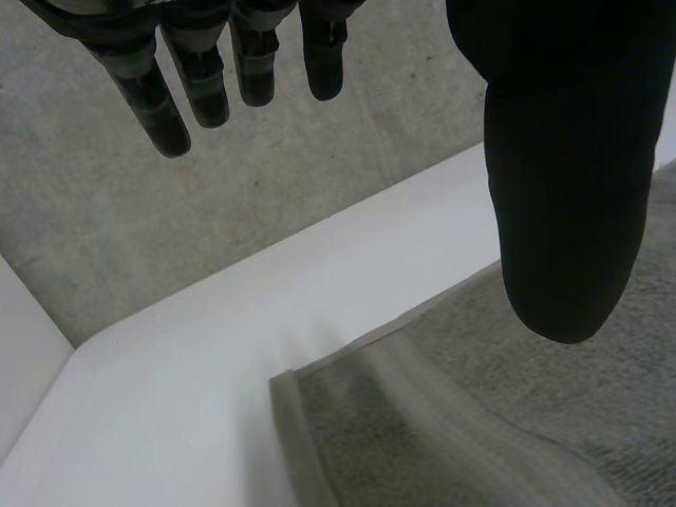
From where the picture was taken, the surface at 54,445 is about 0.39 m away.
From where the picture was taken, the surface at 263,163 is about 0.64 m away.
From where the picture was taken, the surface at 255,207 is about 0.66 m away.
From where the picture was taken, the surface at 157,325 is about 0.56 m away.
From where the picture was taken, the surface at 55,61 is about 0.53 m away.
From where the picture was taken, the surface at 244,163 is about 0.64 m away.
